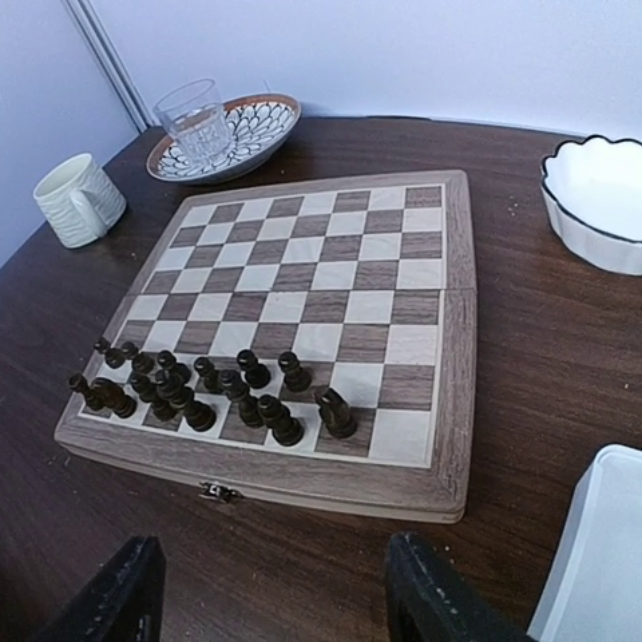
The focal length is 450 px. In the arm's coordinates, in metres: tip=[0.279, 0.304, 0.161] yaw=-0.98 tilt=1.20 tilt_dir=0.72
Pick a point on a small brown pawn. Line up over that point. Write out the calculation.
Small brown pawn: pixel (297, 377)
Spot straight below the gripper: (373, 614)
Error right in the picture ≈ -0.023 m
Error up in the picture ≈ 0.133 m
Picture right, in the arm's axes = (cos(yaw), sin(yaw)) = (cos(-0.98), sin(-0.98)) = (0.557, -0.830)
Picture up, in the arm's axes = (-sin(yaw), cos(yaw)) = (0.830, 0.557)
Move = error right · picture right + error up · picture up = -0.023 · (0.557, -0.830) + 0.133 · (0.830, 0.557) = (0.098, 0.093) m
New position = tip + move = (0.279, 0.304) + (0.098, 0.093) = (0.377, 0.397) m
Length of the move = √(0.098² + 0.093²) = 0.135 m
Lined up already (within 0.02 m)? 0.135 ≥ 0.02, so no
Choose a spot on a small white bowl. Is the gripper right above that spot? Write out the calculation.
Small white bowl: pixel (615, 197)
Spot straight below the gripper: (373, 614)
Error right in the picture ≈ 0.264 m
Error up in the picture ≈ 0.252 m
Picture right, in the arm's axes = (cos(yaw), sin(yaw)) = (cos(-0.98), sin(-0.98)) = (0.557, -0.830)
Picture up, in the arm's axes = (-sin(yaw), cos(yaw)) = (0.830, 0.557)
Move = error right · picture right + error up · picture up = 0.264 · (0.557, -0.830) + 0.252 · (0.830, 0.557) = (0.356, -0.079) m
New position = tip + move = (0.279, 0.304) + (0.356, -0.079) = (0.635, 0.225) m
Length of the move = √(0.356² + (-0.079)²) = 0.365 m
Lined up (within 0.02 m)? 0.365 ≥ 0.02, so no
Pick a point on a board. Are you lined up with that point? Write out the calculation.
Board: pixel (348, 273)
Spot straight below the gripper: (373, 614)
Error right in the picture ≈ 0.018 m, ignoring height (the point only appears left of the landing spot because of the viewpoint)
Error up in the picture ≈ 0.219 m
Picture right, in the arm's axes = (cos(yaw), sin(yaw)) = (cos(-0.98), sin(-0.98)) = (0.557, -0.830)
Picture up, in the arm's axes = (-sin(yaw), cos(yaw)) = (0.830, 0.557)
Move = error right · picture right + error up · picture up = 0.018 · (0.557, -0.830) + 0.219 · (0.830, 0.557) = (0.192, 0.107) m
New position = tip + move = (0.279, 0.304) + (0.192, 0.107) = (0.471, 0.411) m
Length of the move = √(0.192² + 0.107²) = 0.220 m
Lined up (within 0.02 m)? 0.220 ≥ 0.02, so no
